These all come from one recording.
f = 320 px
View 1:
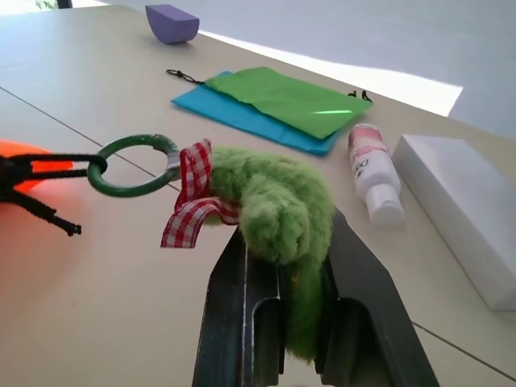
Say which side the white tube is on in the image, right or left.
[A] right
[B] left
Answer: A
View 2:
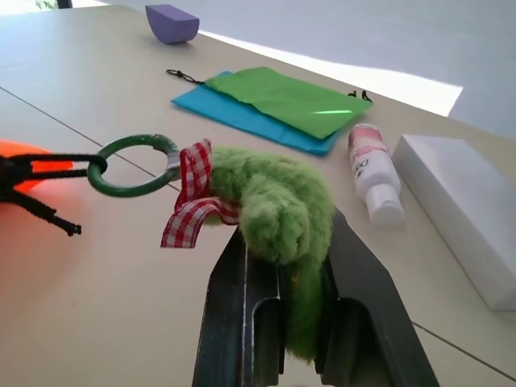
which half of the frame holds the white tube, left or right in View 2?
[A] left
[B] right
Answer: B
